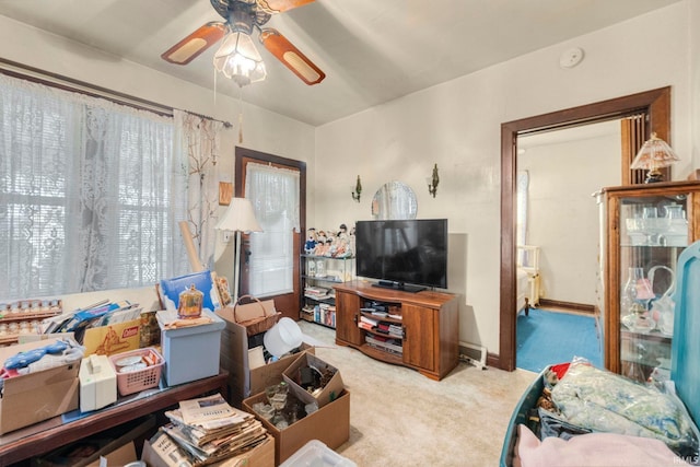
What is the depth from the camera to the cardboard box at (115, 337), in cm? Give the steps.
Edges: (83, 345), (140, 332)
Physical size parallel to the image plane ≈ 30.2 cm
Size in pixels = sqrt((140 - 83)^2 + (345 - 332)^2) = 58 px
Focal length ≈ 290 px
Depth = focal length * physical size / size in pixels = 290 * 30.2 / 58 = 151.0 cm
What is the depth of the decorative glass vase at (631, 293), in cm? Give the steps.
Edges: (634, 266), (628, 314)
Physical size parallel to the image plane ≈ 29.9 cm
Size in pixels = sqrt((634 - 628)^2 + (314 - 266)^2) = 48 px
Depth = focal length * physical size / size in pixels = 290 * 29.9 / 48 = 180.6 cm
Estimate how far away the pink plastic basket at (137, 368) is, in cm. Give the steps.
Edges: (116, 375), (164, 363)
Physical size parallel to the image plane ≈ 22.1 cm
Size in pixels = sqrt((164 - 116)^2 + (375 - 363)^2) = 49 px
Depth = focal length * physical size / size in pixels = 290 * 22.1 / 49 = 130.8 cm
